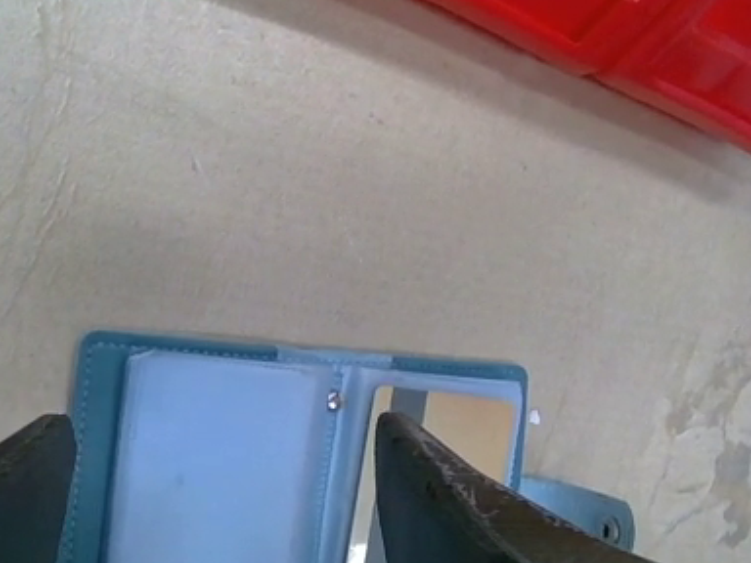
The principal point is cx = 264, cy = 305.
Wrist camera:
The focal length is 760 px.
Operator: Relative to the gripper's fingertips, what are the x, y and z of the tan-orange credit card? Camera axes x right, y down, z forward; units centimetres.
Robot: [7.8, 1.5, 10.3]
